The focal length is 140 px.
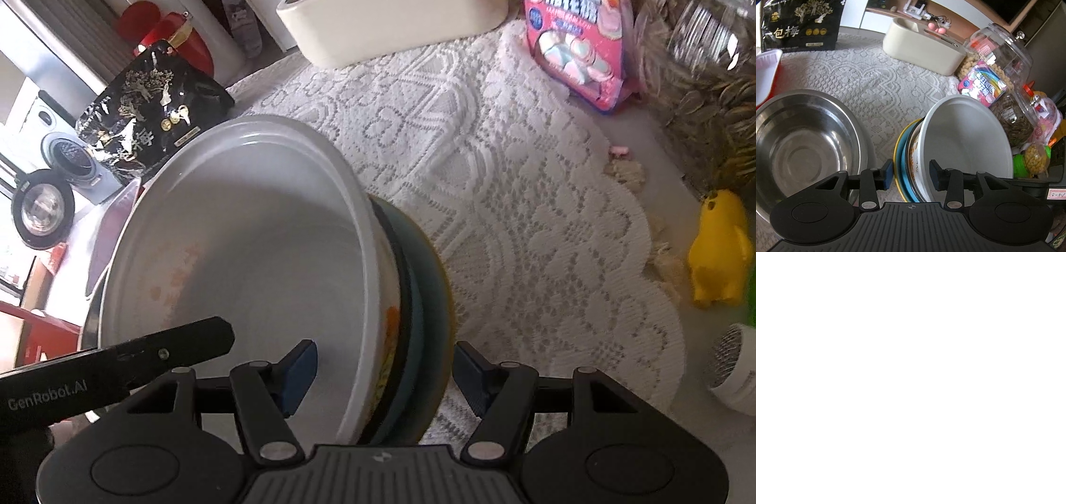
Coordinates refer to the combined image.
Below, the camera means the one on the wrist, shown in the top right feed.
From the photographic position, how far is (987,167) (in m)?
0.18

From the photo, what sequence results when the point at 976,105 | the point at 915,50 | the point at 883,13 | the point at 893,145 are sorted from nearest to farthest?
the point at 976,105 < the point at 893,145 < the point at 915,50 < the point at 883,13

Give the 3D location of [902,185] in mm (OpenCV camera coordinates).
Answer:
(-8, 53, 128)

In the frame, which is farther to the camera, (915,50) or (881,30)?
(881,30)

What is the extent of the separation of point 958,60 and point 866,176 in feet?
1.35

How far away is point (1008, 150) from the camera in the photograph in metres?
0.16

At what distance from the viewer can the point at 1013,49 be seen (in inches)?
12.79

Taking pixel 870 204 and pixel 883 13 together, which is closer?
pixel 870 204

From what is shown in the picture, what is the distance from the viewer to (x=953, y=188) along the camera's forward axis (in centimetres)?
7.5

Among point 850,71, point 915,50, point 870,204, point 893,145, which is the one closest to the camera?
point 870,204

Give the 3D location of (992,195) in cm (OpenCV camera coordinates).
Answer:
(4.2, 3.5, 6.1)

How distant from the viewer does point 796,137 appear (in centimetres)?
16.1

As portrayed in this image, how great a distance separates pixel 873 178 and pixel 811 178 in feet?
0.42

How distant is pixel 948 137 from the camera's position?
0.642 ft

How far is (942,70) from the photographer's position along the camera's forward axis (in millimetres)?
413

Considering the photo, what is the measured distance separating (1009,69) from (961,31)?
1.77m

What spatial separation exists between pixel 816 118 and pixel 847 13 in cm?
151.8

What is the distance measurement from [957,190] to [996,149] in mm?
135

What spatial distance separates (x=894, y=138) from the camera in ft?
0.82

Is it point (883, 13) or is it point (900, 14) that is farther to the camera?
point (900, 14)

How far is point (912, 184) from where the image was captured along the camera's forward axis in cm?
12.1

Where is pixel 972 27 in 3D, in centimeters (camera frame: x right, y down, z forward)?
(86.1, -142.0, 154.8)

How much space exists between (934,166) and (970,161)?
0.11 meters
